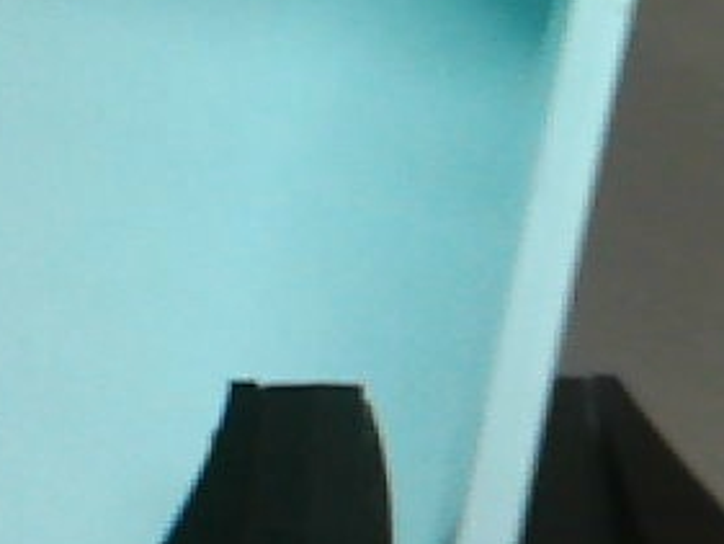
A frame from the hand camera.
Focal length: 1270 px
larger camera distance the point at (271, 349) or the point at (470, 475)	The point at (271, 349)
the point at (372, 297) camera range	20 cm
sensor-to-point at (251, 272) distance	20 cm
